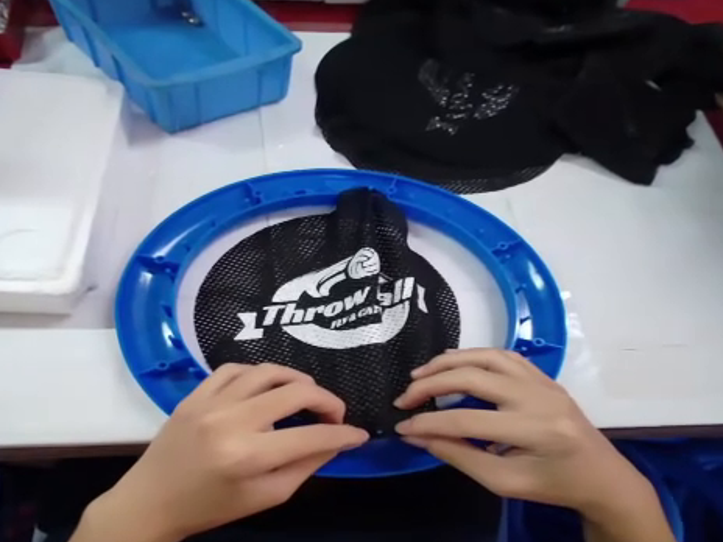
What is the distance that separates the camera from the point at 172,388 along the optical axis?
0.286m

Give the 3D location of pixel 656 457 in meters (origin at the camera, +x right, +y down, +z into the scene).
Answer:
(0.403, 0.342, 0.681)

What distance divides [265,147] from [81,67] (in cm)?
17.9

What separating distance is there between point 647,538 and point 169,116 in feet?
1.626

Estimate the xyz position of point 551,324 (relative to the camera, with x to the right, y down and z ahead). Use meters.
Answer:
(0.127, 0.051, 0.357)

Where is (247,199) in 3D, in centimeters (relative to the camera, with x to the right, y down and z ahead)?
(-8.6, -6.5, 38.3)

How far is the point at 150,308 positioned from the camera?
312 millimetres

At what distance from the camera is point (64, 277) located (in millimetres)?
293

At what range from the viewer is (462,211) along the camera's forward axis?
405 mm

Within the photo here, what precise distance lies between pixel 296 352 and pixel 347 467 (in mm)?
102

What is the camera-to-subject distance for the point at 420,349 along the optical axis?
12.69 inches

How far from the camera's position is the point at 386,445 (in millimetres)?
273

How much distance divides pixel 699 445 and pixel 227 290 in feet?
2.330

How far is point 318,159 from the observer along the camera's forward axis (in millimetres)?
441

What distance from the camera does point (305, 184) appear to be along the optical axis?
1.319 ft

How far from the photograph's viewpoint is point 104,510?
0.224 meters
